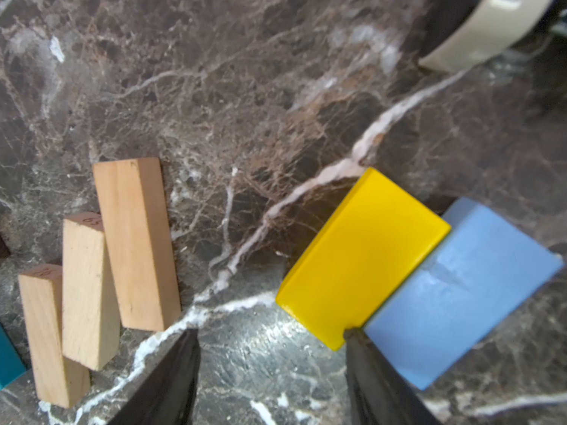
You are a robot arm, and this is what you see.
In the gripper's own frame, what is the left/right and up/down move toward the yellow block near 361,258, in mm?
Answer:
It's 31 millimeters right and 31 millimeters up in the gripper's frame.
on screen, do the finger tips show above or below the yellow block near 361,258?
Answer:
In the shot, the finger tips are below the yellow block near 361,258.
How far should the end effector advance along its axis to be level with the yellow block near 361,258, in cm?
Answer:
0.8 centimeters.
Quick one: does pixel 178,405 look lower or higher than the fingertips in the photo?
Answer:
In the photo, pixel 178,405 appears lower than the fingertips.
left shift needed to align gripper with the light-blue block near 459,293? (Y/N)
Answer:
N.
